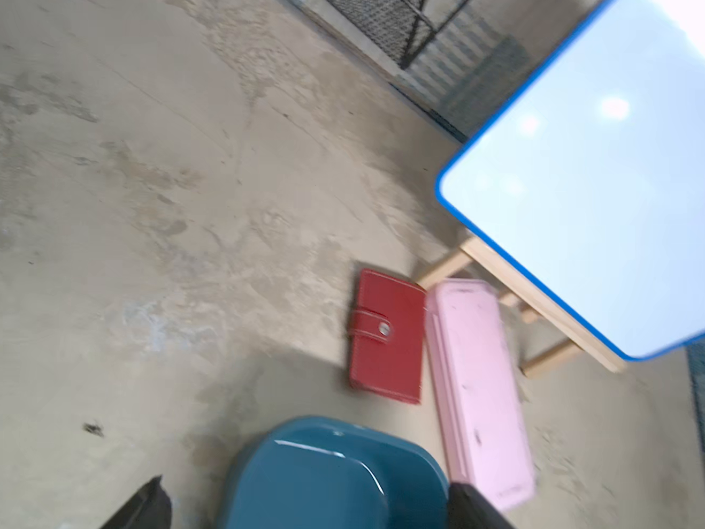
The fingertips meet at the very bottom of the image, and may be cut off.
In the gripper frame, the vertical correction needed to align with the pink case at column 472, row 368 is 11.6 centimetres down.
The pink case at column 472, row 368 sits 27.9 centimetres from the gripper's fingertips.
